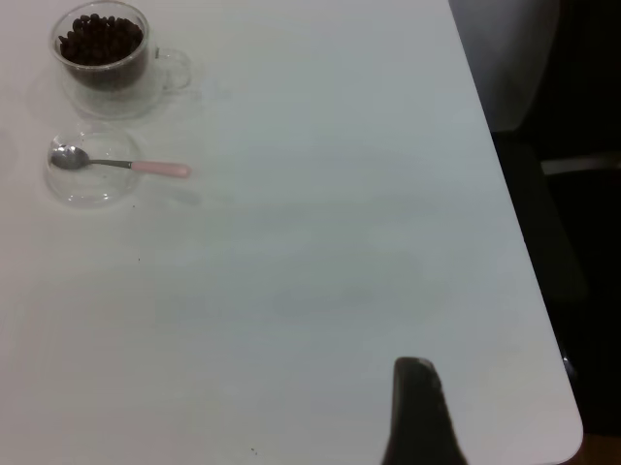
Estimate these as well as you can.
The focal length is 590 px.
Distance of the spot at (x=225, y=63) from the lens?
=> 61.9 centimeters.
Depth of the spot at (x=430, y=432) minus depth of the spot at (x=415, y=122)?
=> -49.7 centimeters.
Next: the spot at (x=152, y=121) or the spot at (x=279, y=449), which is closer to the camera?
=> The spot at (x=279, y=449).
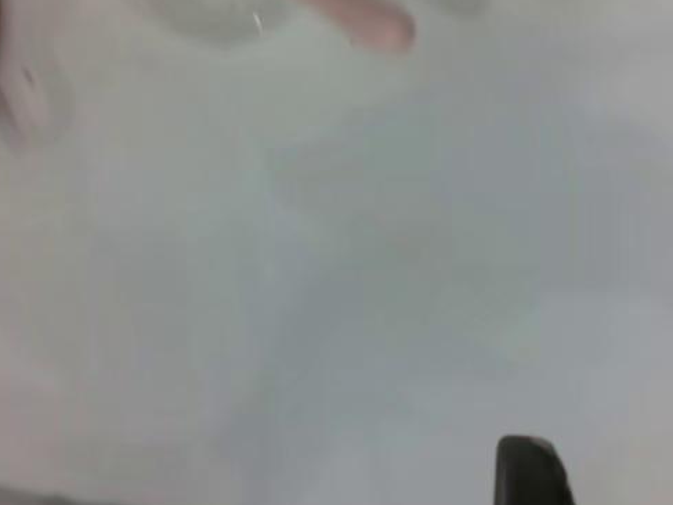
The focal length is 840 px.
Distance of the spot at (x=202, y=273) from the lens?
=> 38.2 centimeters.
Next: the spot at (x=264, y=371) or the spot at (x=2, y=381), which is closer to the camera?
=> The spot at (x=264, y=371).
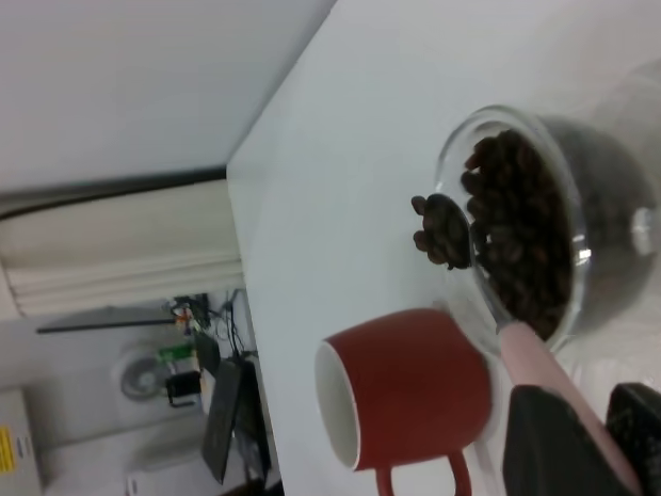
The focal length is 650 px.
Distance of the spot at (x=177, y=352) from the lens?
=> 261.0 centimeters.
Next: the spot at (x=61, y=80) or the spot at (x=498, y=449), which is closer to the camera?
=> The spot at (x=498, y=449).
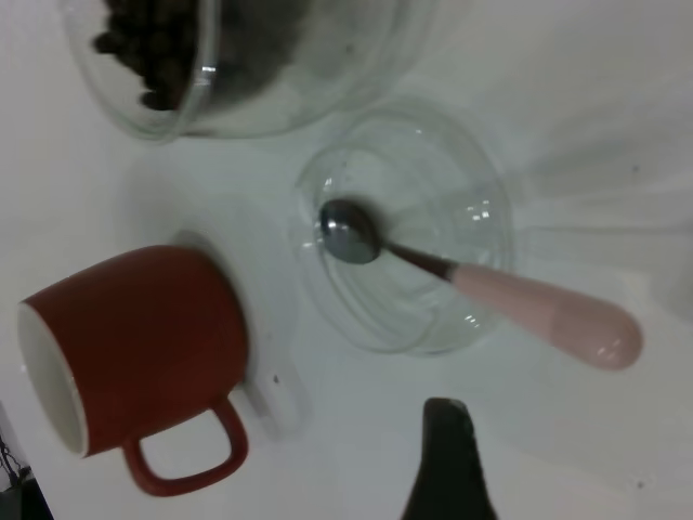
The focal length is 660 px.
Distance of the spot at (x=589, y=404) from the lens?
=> 20.6 centimeters.
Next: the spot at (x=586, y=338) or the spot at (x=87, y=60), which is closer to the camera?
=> The spot at (x=586, y=338).
